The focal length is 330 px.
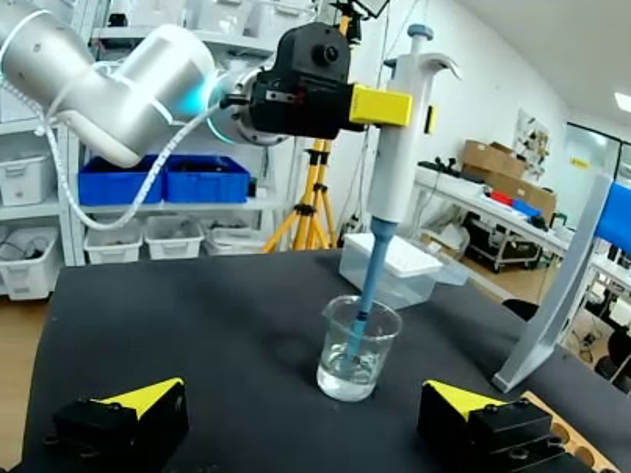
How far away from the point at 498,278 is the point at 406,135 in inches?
129.37

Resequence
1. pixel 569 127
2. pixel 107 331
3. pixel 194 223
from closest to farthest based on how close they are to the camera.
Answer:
pixel 107 331 → pixel 194 223 → pixel 569 127

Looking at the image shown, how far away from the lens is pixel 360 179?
2.640 metres

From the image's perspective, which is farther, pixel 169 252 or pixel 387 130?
pixel 169 252

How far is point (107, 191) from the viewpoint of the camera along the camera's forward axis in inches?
50.30

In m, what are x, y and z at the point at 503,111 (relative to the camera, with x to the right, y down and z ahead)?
(2.255, -1.552, 3.330)

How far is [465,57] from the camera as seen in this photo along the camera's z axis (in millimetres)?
2756

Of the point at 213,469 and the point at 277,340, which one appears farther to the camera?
the point at 277,340

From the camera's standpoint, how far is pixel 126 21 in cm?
120.1

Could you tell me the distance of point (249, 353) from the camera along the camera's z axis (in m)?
0.319

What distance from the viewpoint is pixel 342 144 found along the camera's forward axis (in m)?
2.447

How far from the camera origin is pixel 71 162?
1.184 m

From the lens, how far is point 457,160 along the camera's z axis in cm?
318.0

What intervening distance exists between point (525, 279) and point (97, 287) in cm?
378.4

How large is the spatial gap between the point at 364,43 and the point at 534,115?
3158 mm

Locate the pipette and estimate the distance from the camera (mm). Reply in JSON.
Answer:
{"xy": [393, 138], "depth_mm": 208}

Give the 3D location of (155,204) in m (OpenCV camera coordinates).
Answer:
(-0.754, -0.166, 1.439)

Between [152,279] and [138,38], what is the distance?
134.3 cm

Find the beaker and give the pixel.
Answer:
[357, 348]
